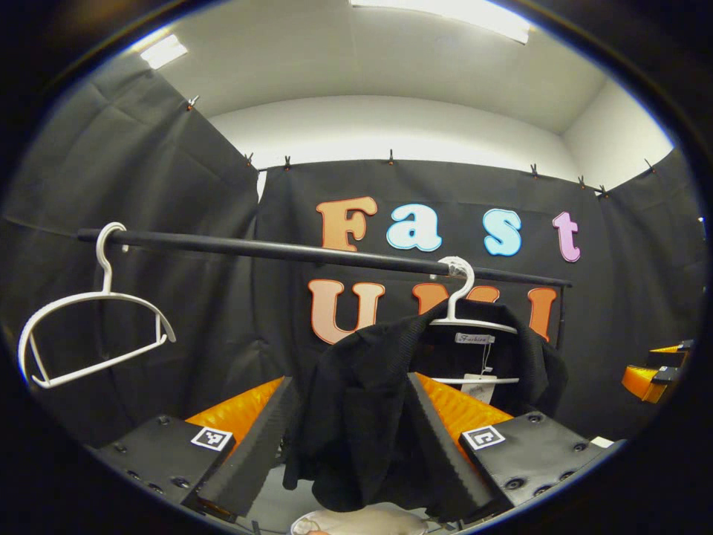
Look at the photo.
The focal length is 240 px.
What's the extra depth of the black garment at pixel <362, 357> beyond the black rail at pixel <261, 249> in cm? -> Around 8.0 centimetres, I think.
From the camera, how far is the spot at <254, 155> in cm? -> 107.4 centimetres from the camera.
Of the spot at <374, 135> and the spot at <272, 414>, which has the smaller depth? -> It's the spot at <272, 414>.
I'm trying to figure out how much farther back the spot at <445, 120> is than the spot at <295, 215>. Any idea in cm? -> Just about 22.3 centimetres.
Is distance camera to the spot at <304, 137> smaller than 400 centimetres? (yes/no) -> yes
If you measured straight from the spot at <272, 414> to the black rail at pixel <261, 249> with a ruler, what would you get in cm? -> Somewhere around 17.7 centimetres.
Estimate depth: the spot at <175, 311>. Give it in cm. -> It's roughly 57.8 centimetres from the lens.
